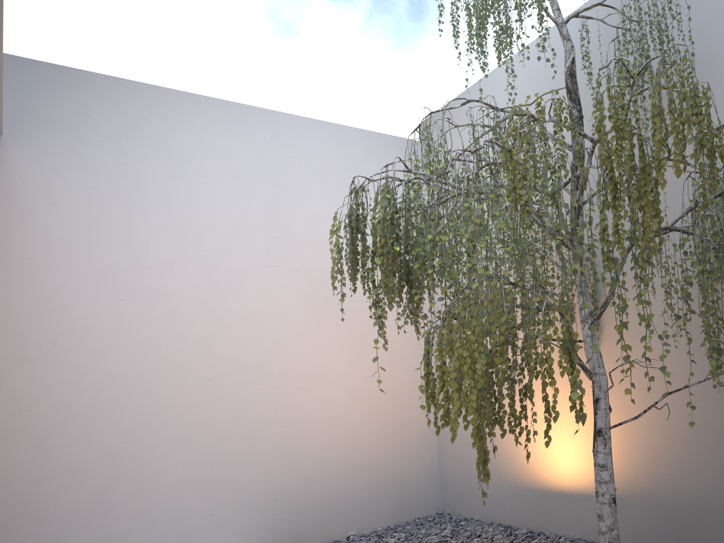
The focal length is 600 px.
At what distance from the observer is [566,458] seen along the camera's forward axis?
363 centimetres

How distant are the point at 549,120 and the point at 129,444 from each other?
318 centimetres

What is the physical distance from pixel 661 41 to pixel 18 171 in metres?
3.69

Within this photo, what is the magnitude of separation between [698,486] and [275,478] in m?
2.86

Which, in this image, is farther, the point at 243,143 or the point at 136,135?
the point at 243,143

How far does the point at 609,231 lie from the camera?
3.42 meters

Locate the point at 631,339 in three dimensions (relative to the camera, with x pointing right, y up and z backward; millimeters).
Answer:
(1524, -386, -3212)

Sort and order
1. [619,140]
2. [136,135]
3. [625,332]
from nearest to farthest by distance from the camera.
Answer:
[619,140]
[625,332]
[136,135]

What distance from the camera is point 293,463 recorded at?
14.8ft

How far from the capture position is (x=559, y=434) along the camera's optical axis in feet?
12.2

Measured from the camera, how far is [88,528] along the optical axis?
396 centimetres

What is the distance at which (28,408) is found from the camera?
3977 mm

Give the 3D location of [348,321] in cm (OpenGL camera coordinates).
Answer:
(-10, -39, -489)

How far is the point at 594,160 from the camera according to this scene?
357 cm

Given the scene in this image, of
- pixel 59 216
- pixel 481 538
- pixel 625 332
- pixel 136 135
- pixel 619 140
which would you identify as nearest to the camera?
pixel 619 140

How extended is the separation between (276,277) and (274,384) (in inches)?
30.5

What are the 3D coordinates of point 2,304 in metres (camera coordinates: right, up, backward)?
(-1.94, -0.20, -4.04)

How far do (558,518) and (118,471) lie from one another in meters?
2.72

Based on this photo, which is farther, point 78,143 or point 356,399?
point 356,399

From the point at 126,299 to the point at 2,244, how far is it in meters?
0.66

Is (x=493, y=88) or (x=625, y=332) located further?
(x=493, y=88)

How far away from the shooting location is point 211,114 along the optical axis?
15.6 ft

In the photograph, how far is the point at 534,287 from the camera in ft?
6.98
